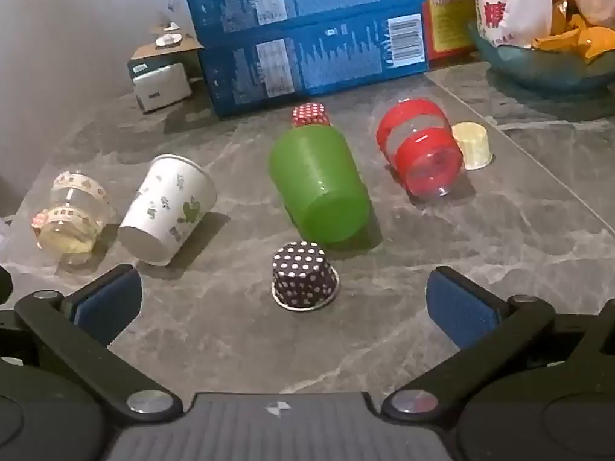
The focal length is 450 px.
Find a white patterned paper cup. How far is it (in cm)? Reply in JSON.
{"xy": [174, 197], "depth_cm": 36.1}
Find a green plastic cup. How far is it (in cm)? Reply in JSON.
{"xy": [315, 175], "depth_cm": 33.5}
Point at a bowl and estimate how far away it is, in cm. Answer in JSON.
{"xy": [539, 72], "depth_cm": 43.1}
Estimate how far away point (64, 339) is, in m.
0.07
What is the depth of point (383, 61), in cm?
58.7
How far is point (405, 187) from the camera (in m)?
0.39
